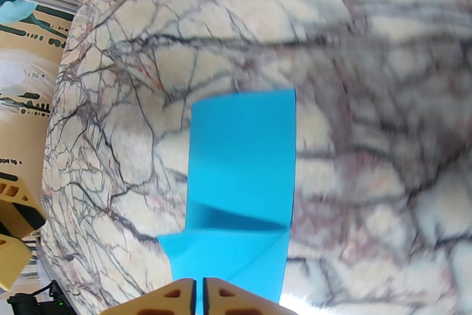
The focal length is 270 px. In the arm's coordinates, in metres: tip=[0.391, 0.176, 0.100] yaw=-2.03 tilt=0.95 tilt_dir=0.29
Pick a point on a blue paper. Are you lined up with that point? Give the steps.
Blue paper: at (233, 239)
Where the gripper would land if it went straight down: (308, 243)
Offset right in the picture ≈ -0.061 m
Offset up in the picture ≈ -0.001 m
Picture right, in the arm's axes = (cos(yaw), sin(yaw)) = (cos(-2.03), sin(-2.03)) = (-0.443, -0.896)
Picture up, in the arm's axes = (-sin(yaw), cos(yaw)) = (0.896, -0.443)
Move = offset right × picture right + offset up × picture up = -0.061 × (-0.443, -0.896) + (-0.001) × (0.896, -0.443) = (0.026, 0.055) m
Target = tip + move = (0.391, 0.176) + (0.026, 0.055) = (0.417, 0.231) m
Distance to move = √(0.026² + 0.055²) = 0.061 m
Lined up (within 0.02 m)? 0.061 ≥ 0.02, so no
